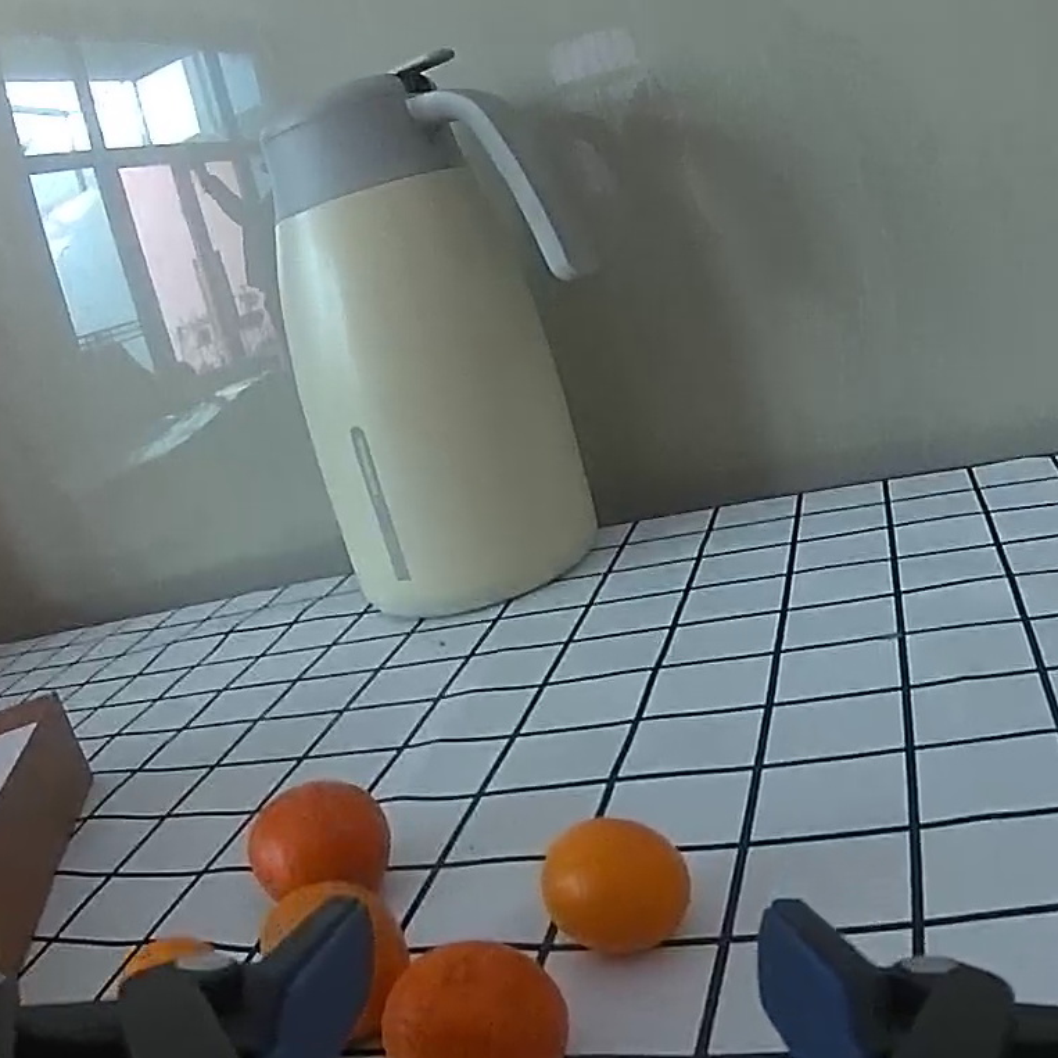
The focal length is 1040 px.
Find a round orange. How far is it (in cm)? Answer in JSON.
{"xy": [610, 882], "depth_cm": 23.8}
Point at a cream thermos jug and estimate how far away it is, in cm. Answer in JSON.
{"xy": [434, 400], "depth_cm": 47.1}
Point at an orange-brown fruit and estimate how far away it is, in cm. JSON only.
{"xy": [318, 832], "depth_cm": 28.6}
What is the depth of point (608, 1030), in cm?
22.5
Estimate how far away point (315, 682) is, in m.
0.48
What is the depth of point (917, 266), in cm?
50.6
